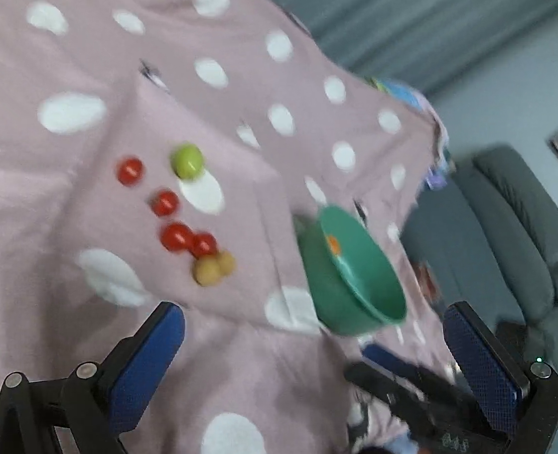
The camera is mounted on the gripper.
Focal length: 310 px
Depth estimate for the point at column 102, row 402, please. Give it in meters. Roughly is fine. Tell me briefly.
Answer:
Approximately 0.06 m.
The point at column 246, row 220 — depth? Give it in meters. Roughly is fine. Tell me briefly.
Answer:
0.40 m from the camera.
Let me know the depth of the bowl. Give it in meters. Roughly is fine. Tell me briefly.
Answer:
Somewhere near 0.34 m.
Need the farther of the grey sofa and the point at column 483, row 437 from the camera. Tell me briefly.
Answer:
The more distant is the grey sofa.
